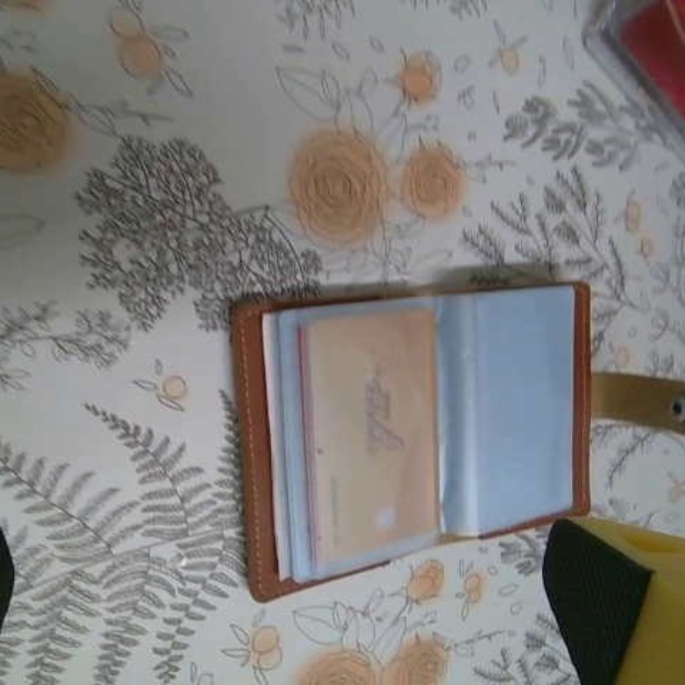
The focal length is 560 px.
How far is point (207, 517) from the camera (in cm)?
18.8
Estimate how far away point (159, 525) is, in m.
0.18
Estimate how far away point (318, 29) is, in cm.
19.0
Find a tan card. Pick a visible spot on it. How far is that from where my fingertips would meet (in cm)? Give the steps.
Where the fingertips would meet: at (276, 546), depth ≈ 9.4 cm
Tan card: at (367, 364), depth ≈ 19.5 cm
Forward = object depth - fingertip depth = 19.5 - 9.4 = 10.1 cm
Right of the fingertips ≈ 3.4 cm
Down from the fingertips ≈ -2.7 cm
Total distance = sqrt(forward^2 + right^2 + down^2) = sqrt(10.1^2 + 3.4^2 + (-2.7)^2) = 11.0 cm
